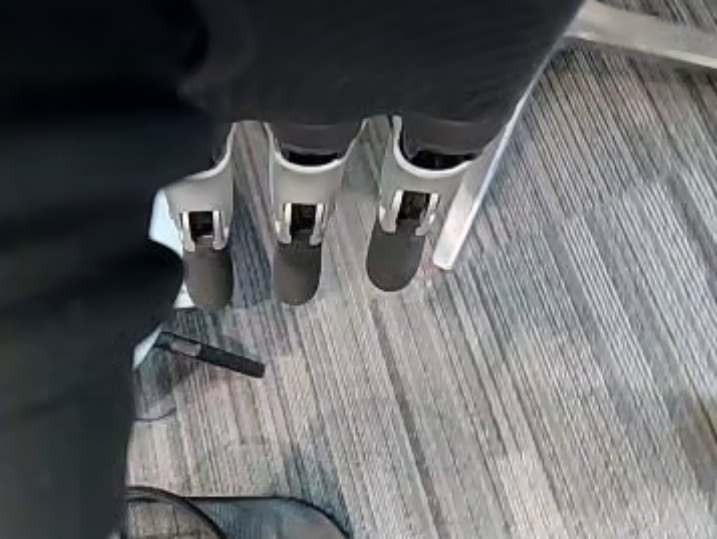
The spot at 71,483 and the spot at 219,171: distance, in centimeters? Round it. around 8 centimeters
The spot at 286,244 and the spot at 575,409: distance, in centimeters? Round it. around 49 centimeters
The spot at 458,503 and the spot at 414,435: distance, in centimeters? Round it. around 7 centimeters
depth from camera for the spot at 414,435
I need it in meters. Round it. around 0.61 meters
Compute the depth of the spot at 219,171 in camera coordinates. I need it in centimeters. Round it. around 13 centimeters
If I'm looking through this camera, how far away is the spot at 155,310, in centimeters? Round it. around 6 centimeters
